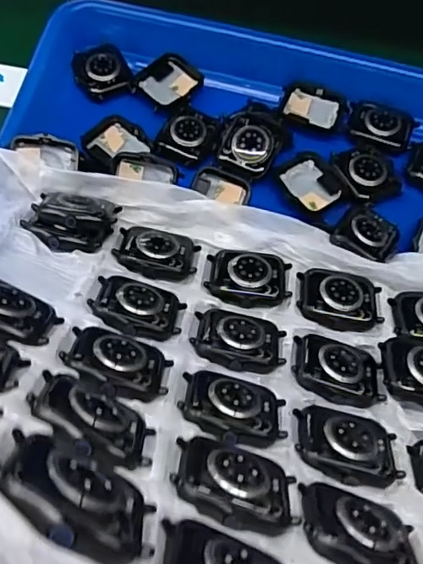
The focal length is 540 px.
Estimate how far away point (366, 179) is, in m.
0.349
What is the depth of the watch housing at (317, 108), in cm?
37.2
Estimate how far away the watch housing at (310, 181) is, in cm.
35.0
